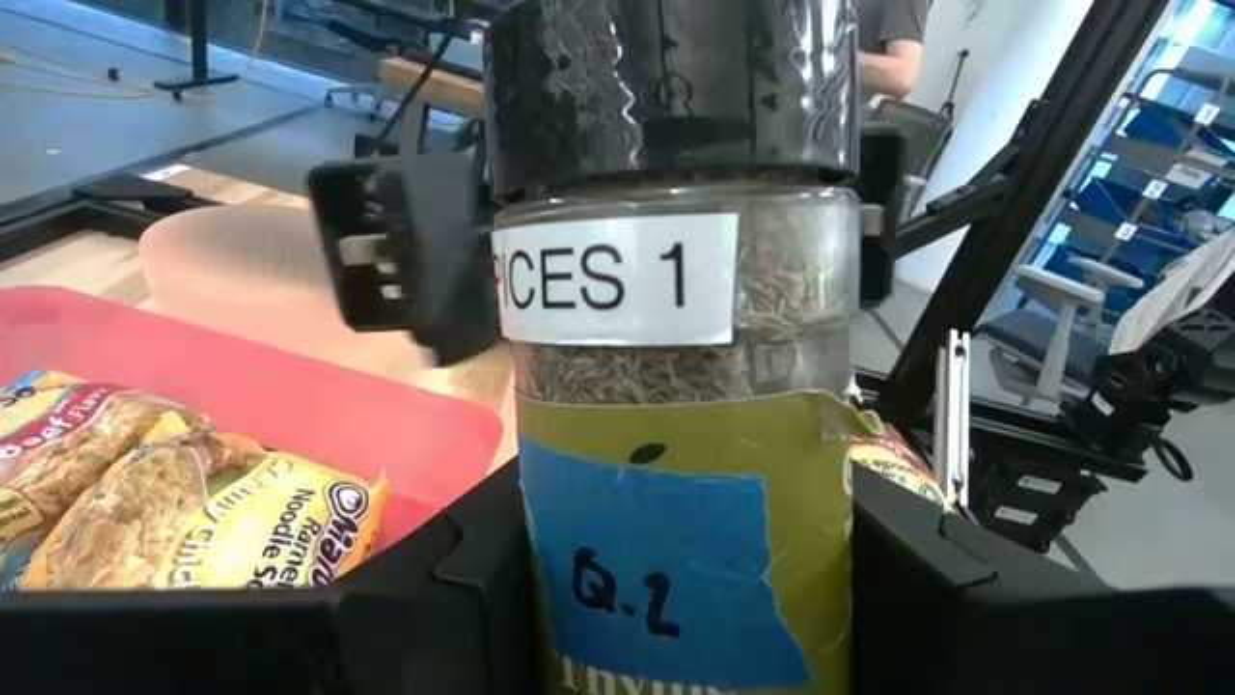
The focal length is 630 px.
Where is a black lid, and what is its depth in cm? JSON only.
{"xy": [641, 85], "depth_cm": 6.1}
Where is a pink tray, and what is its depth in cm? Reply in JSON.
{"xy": [361, 423], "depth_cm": 32.7}
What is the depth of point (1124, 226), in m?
3.527
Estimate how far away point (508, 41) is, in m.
0.066
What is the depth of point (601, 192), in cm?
6.4
